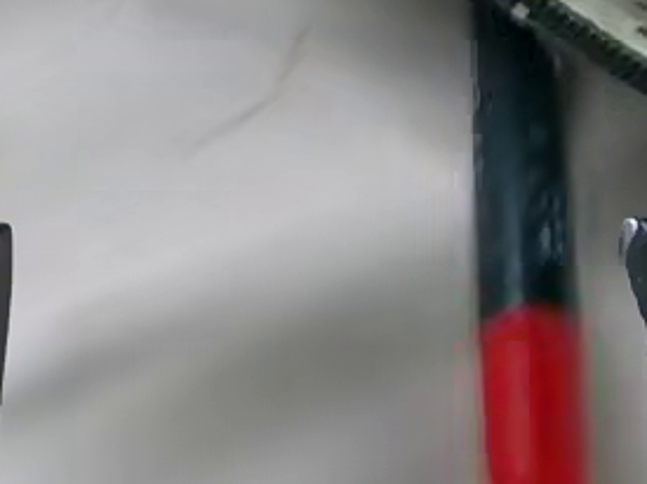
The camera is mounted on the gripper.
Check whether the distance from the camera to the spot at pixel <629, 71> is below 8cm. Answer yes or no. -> no
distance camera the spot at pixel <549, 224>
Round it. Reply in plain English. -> 17cm or so.
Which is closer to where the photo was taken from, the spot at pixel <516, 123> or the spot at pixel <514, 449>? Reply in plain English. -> The spot at pixel <514, 449>.
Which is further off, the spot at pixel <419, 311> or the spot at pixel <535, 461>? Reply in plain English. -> Looks like the spot at pixel <419, 311>.
